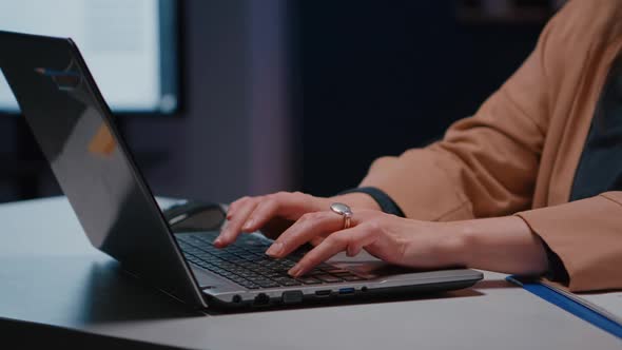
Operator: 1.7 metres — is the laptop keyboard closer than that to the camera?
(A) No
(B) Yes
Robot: B
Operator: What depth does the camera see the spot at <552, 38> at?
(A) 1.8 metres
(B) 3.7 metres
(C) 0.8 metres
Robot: A
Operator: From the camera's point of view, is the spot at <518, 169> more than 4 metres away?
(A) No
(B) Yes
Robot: A
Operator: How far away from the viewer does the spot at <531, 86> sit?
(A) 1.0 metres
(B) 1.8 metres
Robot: B
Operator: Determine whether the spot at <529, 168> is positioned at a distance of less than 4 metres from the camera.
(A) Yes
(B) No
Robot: A
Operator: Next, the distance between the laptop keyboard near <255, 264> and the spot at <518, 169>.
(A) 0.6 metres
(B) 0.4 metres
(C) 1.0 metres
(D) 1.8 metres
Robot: A
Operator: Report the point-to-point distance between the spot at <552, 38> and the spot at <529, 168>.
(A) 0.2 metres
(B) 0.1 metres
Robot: A
